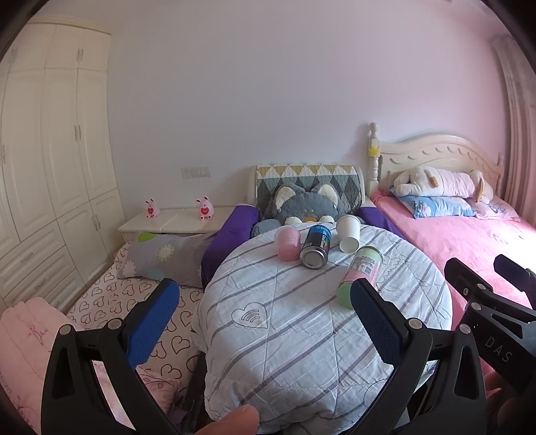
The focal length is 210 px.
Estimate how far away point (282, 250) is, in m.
0.48
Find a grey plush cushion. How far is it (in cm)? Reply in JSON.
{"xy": [157, 257], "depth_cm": 108.7}
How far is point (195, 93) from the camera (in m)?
1.26
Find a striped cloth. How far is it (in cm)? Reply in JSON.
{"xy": [283, 349], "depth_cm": 27.1}
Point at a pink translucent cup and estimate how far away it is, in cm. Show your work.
Position in the image: (287, 236)
Edges: (287, 226), (287, 261)
Span in pixels = 261 - 226 = 35 px
Actual span ≈ 8.9 cm
Distance = focal length × actual span / span in pixels = 210 × 8.9 / 35 = 53.4 cm
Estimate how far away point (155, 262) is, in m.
1.07
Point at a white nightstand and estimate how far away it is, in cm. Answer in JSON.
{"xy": [172, 221], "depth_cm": 142.5}
